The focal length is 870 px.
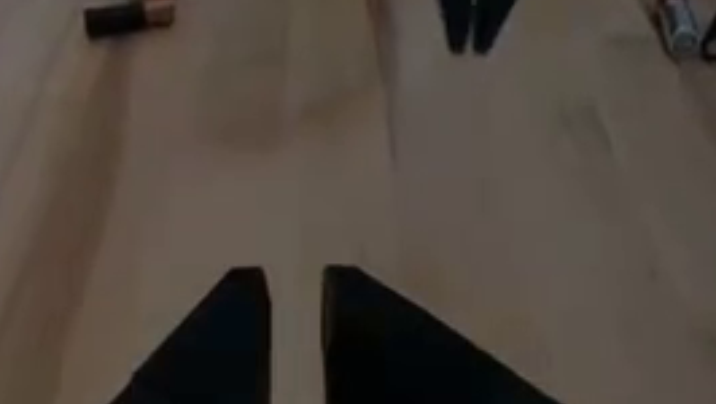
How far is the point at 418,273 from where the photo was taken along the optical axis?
1.047 ft

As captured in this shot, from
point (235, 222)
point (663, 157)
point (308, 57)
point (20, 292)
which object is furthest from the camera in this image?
point (308, 57)

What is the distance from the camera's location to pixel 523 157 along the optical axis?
1.234 feet

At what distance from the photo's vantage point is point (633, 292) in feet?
1.04

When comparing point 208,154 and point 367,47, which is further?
point 367,47

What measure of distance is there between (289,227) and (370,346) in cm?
25.2

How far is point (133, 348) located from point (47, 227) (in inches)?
2.94

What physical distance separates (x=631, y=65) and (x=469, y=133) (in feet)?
0.34

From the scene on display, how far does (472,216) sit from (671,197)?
7.9 centimetres

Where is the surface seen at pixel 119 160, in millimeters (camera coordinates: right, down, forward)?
(-102, -18, 362)

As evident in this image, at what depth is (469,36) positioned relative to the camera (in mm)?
325

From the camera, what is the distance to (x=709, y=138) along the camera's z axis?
0.39 metres

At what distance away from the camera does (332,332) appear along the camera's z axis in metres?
0.10

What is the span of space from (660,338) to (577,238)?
50 mm

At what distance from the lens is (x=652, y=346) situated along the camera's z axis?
0.984ft

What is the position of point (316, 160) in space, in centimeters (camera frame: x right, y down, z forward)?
(-1.9, -1.8, 36.8)

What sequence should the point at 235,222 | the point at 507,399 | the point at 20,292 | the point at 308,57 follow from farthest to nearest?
the point at 308,57
the point at 235,222
the point at 20,292
the point at 507,399

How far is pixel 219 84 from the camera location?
412mm

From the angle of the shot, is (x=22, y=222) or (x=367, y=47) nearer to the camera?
(x=22, y=222)

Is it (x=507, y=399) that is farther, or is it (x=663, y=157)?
(x=663, y=157)

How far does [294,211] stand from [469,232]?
0.07 meters

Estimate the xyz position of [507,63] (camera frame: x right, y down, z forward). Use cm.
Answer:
(7.0, -6.8, 43.5)

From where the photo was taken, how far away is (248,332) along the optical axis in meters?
0.08
